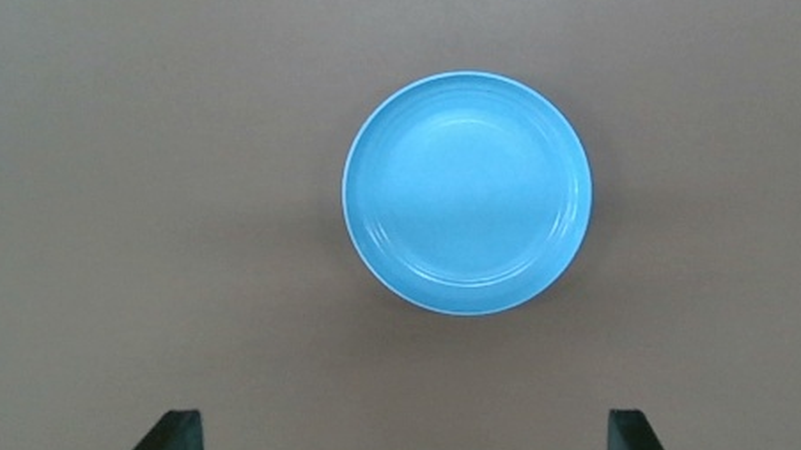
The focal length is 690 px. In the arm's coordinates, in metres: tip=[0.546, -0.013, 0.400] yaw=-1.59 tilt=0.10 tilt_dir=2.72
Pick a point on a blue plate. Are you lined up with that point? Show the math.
Blue plate: at (466, 179)
Spot straight below the gripper: (456, 155)
Offset right in the image ≈ 0.008 m
Offset up in the image ≈ -0.021 m
Image right, in the arm's axes = (cos(yaw), sin(yaw)) = (cos(-1.59), sin(-1.59)) = (-0.019, -1.000)
Image up, in the arm's axes = (-sin(yaw), cos(yaw)) = (1.000, -0.019)
Move = offset right × image right + offset up × image up = 0.008 × (-0.019, -1.000) + (-0.021) × (1.000, -0.019) = (-0.021, -0.008) m
Target = tip + move = (0.546, -0.013) + (-0.021, -0.008) = (0.525, -0.021) m
Distance to move = √((-0.021)² + (-0.008)²) = 0.022 m
Lined up (within 0.02 m)? 0.022 ≥ 0.02, so no
